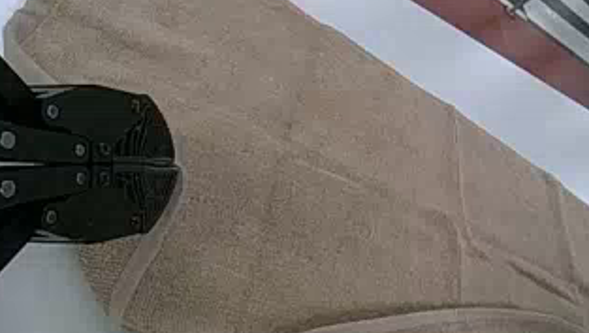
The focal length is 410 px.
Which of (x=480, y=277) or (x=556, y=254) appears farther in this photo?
(x=556, y=254)

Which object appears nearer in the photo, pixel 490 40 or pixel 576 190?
pixel 576 190

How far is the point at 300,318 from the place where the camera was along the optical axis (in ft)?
0.890

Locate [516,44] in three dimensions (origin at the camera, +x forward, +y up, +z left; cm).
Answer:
(303.0, 94.0, -170.5)

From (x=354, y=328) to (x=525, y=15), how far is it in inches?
156.93

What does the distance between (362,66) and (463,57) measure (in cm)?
22.3

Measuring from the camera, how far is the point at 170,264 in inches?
9.55

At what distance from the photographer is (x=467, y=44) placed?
1.938ft

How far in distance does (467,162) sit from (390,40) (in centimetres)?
17.1

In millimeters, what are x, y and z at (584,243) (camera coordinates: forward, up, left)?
(519, -102, -384)

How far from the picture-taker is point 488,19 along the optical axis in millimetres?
2932

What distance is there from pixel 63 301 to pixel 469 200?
0.374 metres

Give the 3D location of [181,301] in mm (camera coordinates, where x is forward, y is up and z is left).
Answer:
(237, -78, 65)

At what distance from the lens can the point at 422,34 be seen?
53.1cm

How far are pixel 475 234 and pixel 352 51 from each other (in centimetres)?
22.8

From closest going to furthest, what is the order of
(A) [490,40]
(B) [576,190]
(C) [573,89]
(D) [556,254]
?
(D) [556,254] < (B) [576,190] < (A) [490,40] < (C) [573,89]

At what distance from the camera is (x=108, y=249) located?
9.07 inches

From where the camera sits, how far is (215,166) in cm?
28.6

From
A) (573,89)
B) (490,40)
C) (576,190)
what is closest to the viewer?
(576,190)

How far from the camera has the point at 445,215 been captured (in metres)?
0.395

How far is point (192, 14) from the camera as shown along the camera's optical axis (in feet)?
1.107

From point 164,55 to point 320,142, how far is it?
0.463 ft

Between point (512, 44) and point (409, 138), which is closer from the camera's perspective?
point (409, 138)
